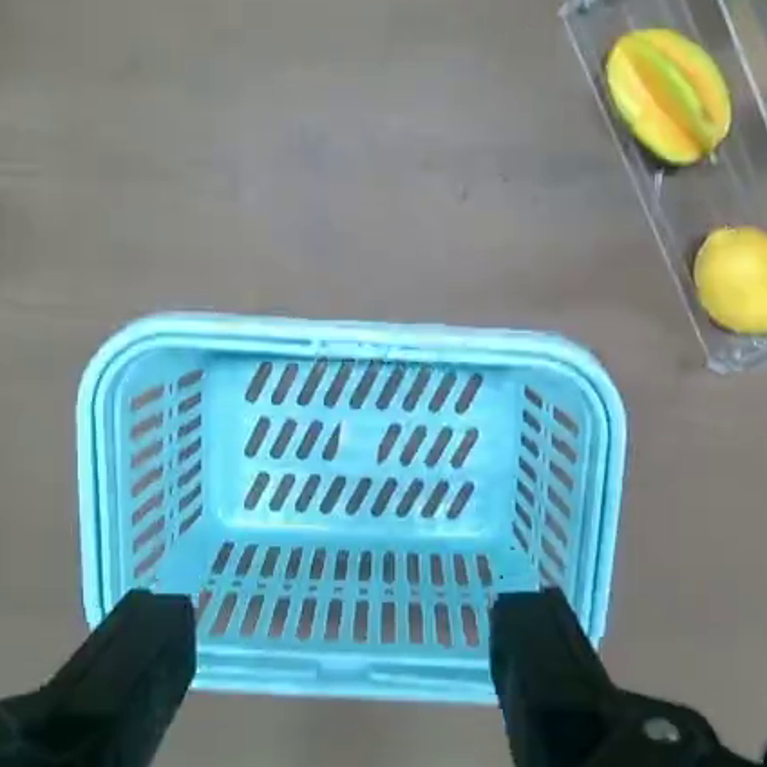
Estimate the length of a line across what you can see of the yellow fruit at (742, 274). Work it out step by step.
Actual size ≈ 8.1 cm
Opposite edges: (742, 227), (742, 335)
Size in pixels = 335 - 227 = 108 px
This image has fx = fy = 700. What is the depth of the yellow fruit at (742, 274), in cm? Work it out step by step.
Depth = focal length * actual size / size in pixels = 700 * 8.1 / 108 = 52.5 cm
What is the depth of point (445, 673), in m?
0.442
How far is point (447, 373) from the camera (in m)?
0.581
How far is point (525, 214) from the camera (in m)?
0.559
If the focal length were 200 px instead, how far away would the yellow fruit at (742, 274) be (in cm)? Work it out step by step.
Depth = focal length * actual size / size in pixels = 200 * 8.1 / 108 = 15.0 cm
